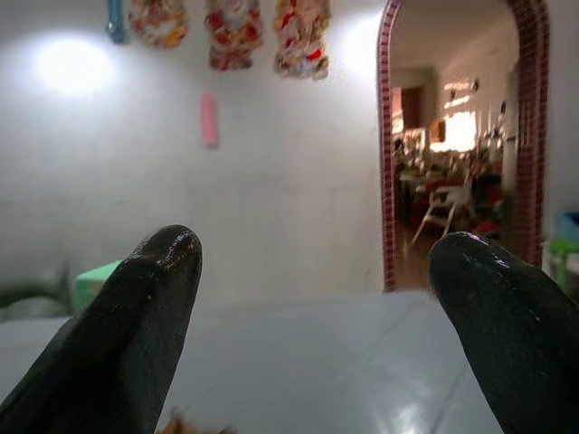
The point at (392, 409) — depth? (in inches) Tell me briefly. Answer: Close to 14.4 in.
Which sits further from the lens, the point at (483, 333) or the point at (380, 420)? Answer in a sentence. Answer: The more distant is the point at (380, 420).
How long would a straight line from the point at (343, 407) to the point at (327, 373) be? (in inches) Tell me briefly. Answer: Around 2.4 in, point to point.
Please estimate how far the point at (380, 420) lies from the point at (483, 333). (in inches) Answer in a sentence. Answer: That's roughly 12.7 in.
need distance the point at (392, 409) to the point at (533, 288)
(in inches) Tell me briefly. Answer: About 13.7 in, straight-line.
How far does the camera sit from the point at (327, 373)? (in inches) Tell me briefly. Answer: Close to 17.0 in.
